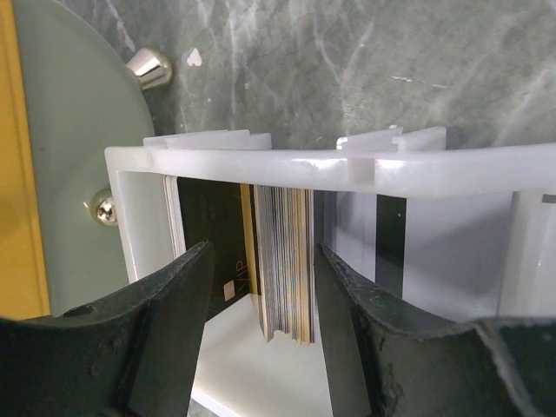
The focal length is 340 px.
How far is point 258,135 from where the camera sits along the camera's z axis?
0.591ft

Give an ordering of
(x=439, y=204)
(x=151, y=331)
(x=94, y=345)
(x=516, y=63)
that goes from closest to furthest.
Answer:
1. (x=94, y=345)
2. (x=151, y=331)
3. (x=516, y=63)
4. (x=439, y=204)

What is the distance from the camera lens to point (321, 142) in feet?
0.575

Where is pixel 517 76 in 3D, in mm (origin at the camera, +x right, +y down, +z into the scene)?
(87, -49, 122)

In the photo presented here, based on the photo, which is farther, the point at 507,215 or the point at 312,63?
the point at 312,63

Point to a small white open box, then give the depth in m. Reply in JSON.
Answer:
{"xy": [347, 166], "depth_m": 0.087}

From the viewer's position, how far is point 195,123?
22.7cm

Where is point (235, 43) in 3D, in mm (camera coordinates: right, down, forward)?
(-23, -95, 192)

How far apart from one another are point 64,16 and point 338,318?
0.176 metres

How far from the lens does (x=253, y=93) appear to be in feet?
0.634

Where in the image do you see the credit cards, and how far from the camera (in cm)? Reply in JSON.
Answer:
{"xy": [282, 261], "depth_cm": 16.2}

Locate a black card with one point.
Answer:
[216,242]

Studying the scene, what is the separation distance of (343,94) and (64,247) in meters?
0.176

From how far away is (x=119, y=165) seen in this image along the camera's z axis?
0.145 meters

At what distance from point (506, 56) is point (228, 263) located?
0.154 m

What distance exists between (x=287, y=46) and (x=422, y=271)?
0.129 m

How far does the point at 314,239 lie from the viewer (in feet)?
0.500

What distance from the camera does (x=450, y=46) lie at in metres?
0.132

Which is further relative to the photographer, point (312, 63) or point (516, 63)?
point (312, 63)

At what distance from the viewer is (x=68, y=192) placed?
0.602 ft
